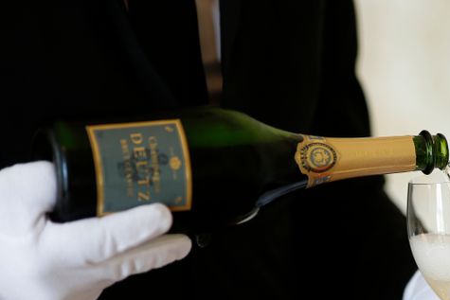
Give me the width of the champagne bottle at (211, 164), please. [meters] 0.084 meters
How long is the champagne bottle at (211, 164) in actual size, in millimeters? 282 millimeters
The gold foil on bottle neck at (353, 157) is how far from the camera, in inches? 35.6 inches
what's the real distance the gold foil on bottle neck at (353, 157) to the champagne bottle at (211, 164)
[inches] 4.1 inches
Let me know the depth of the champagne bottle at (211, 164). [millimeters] 870 millimeters
